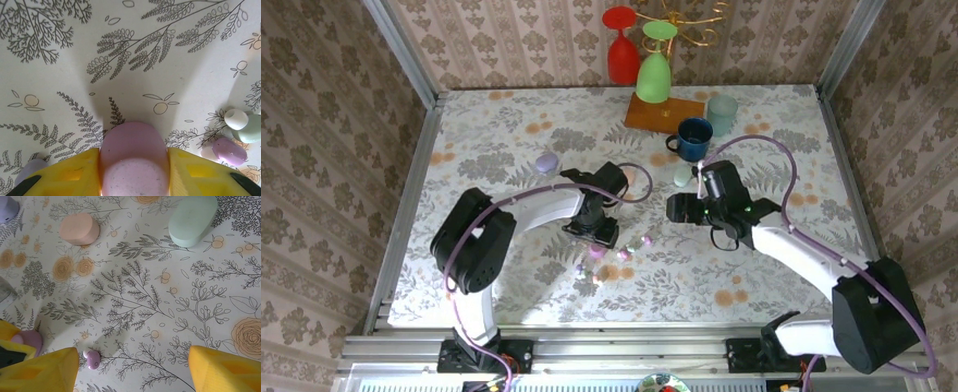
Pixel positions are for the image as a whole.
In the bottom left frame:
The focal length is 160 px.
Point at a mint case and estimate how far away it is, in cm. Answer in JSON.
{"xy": [193, 219], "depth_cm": 16.5}
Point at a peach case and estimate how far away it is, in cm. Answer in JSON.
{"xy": [79, 228], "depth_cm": 21.7}
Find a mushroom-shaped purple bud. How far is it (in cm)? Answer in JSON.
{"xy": [92, 359], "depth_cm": 19.2}
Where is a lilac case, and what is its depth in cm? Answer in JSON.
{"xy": [7, 205], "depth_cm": 29.6}
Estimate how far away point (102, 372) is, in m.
0.20
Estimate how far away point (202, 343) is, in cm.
16.6
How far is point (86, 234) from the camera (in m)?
0.21
